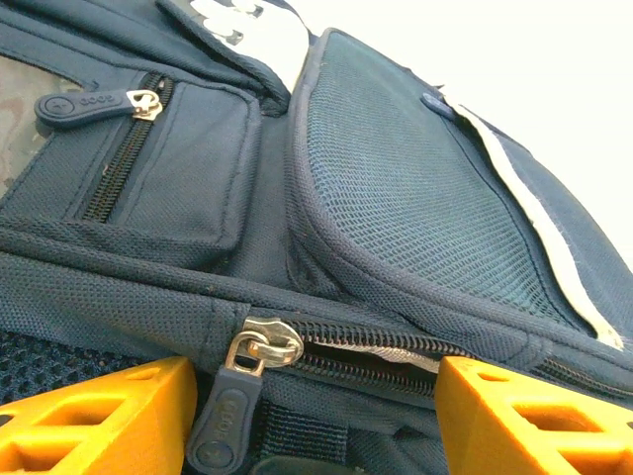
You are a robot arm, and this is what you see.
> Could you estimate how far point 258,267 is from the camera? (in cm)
11.4
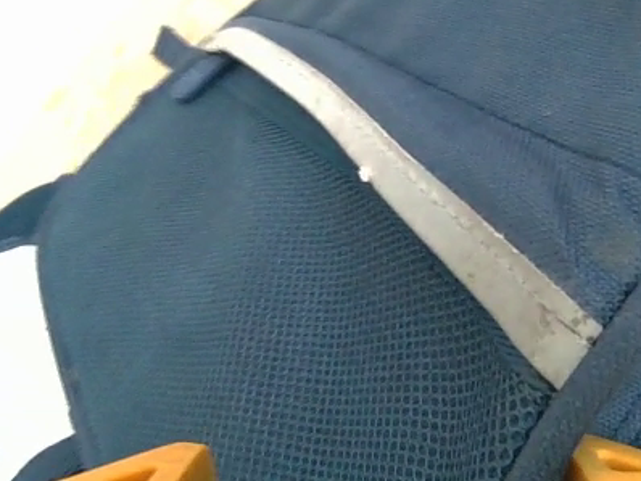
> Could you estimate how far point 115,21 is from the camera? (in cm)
52.8
